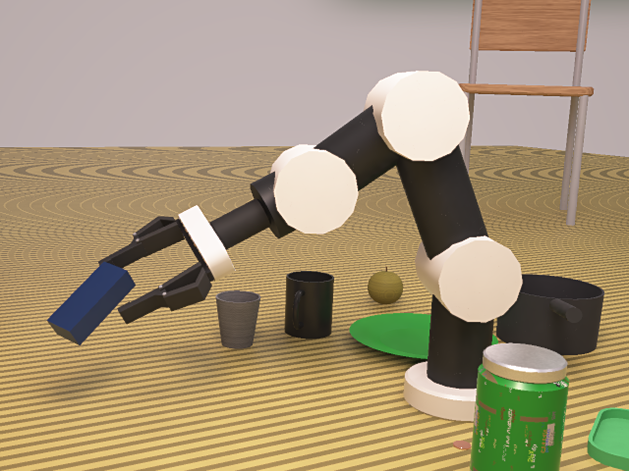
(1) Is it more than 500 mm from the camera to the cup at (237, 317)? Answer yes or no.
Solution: Yes
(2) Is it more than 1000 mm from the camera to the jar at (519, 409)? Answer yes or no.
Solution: No
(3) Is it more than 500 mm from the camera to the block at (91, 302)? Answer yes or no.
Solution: Yes
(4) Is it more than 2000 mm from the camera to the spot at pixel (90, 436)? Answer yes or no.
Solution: No
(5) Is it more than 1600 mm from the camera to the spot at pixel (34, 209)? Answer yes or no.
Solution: Yes
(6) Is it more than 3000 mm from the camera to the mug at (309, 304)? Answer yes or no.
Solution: No
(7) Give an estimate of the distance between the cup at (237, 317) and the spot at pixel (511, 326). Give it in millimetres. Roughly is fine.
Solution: Roughly 462 mm
